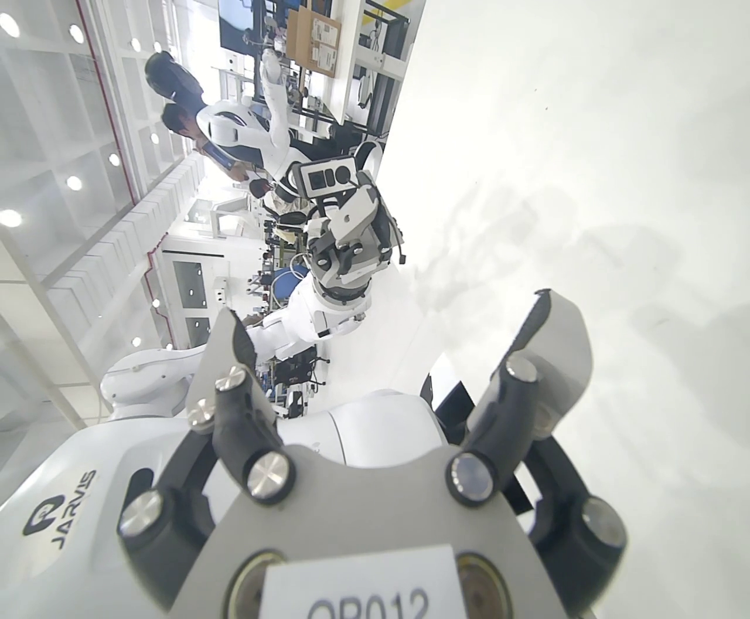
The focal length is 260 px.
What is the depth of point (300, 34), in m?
1.42
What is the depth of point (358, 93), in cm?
241.6
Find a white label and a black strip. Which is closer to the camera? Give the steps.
White label: pixel (415, 583), depth ≈ 4.3 cm
Black strip: pixel (162, 250), depth ≈ 462.5 cm
Compare the depths: 4.3 < 462.5
Answer: white label
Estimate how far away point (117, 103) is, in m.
3.55
